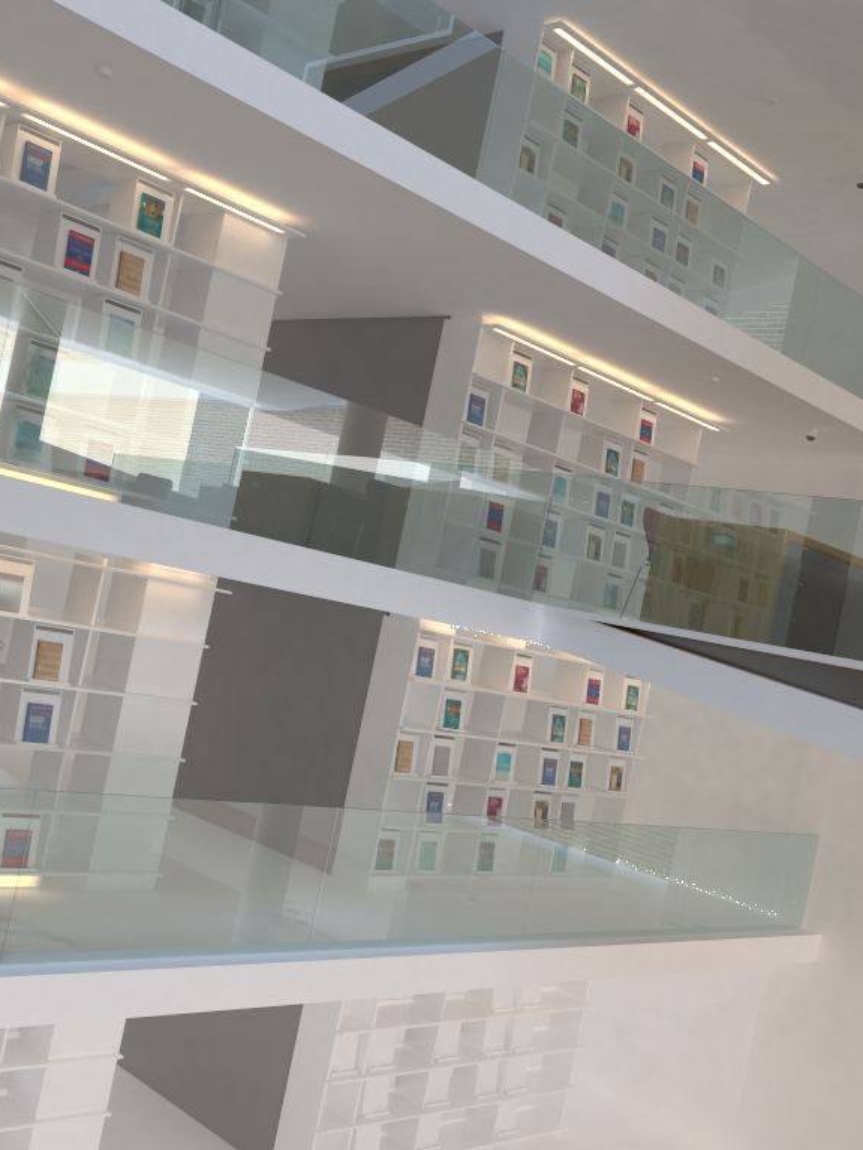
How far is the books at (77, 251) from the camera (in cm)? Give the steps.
Endpoints: (83, 228), (74, 273)
True size ≈ 22.9 cm
Apparent size = √((83 - 74)² + (273 - 228)²) = 46 px
Focal length ≈ 1330 px
Depth = focal length × true size / apparent size = 1330 × 22.9 / 46 = 662.1 cm
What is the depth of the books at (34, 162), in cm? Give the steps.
Endpoints: (39, 144), (32, 186)
True size ≈ 20.9 cm
Apparent size = √((39 - 32)² + (186 - 144)²) = 43 px
Depth = focal length × true size / apparent size = 1330 × 20.9 / 43 = 646.4 cm
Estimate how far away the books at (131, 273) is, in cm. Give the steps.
Endpoints: (133, 253), (127, 292)
True size ≈ 20.7 cm
Apparent size = √((133 - 127)² + (292 - 253)²) = 39 px
Depth = focal length × true size / apparent size = 1330 × 20.7 / 39 = 705.9 cm
